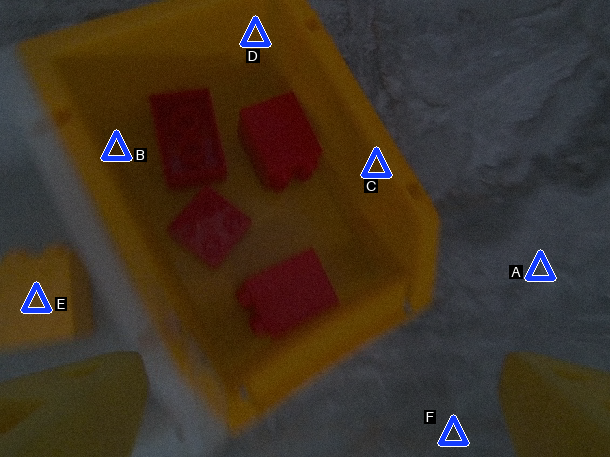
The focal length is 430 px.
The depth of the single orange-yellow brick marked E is 188 mm.
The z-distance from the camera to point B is 235 mm.
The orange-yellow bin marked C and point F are 167 mm apart.
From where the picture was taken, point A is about 277 mm away.
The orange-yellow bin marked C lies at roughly 189 mm from the camera.
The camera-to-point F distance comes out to 246 mm.
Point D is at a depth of 220 mm.
